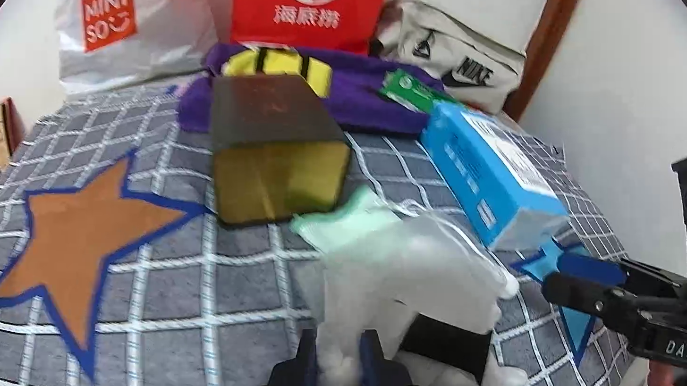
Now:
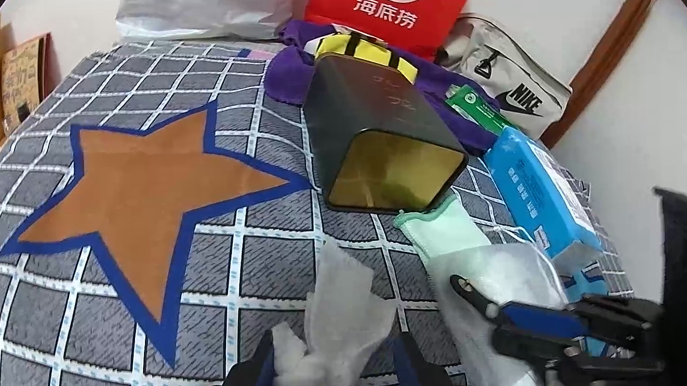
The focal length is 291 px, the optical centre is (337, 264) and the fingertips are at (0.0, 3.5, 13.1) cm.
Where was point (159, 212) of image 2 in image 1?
[84, 259]
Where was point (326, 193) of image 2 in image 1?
[217, 216]
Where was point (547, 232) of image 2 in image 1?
[491, 206]
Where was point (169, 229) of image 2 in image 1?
[90, 272]
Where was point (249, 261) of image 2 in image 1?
[148, 290]
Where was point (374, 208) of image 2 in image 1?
[276, 219]
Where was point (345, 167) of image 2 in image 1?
[223, 188]
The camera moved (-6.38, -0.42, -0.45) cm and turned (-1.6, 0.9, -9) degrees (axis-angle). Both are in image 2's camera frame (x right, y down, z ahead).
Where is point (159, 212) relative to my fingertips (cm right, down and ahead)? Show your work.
Match in image 1: (84, 259)
Lens distortion: too large to triangulate
Estimated depth ≈ 13.4 cm
Right of the camera ≈ -9.6 cm
Down from the camera ≈ -2.9 cm
From the fingertips = (right, down, depth) − fingertips = (-9.6, -2.9, 13.4) − (0.0, 3.5, 13.1) = (-9.6, -6.4, 0.3) cm
Between the fingers? no
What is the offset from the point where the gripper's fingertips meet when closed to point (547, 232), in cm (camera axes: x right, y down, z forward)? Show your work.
Match in image 1: (491, 206)
Lens distortion: too large to triangulate
Estimated depth ≈ 21.2 cm
Right of the camera ≈ 19.1 cm
Down from the camera ≈ -2.9 cm
From the fingertips = (right, down, depth) − fingertips = (19.1, -2.9, 21.2) − (0.0, 3.5, 13.1) = (19.1, -6.4, 8.1) cm
Between the fingers? no
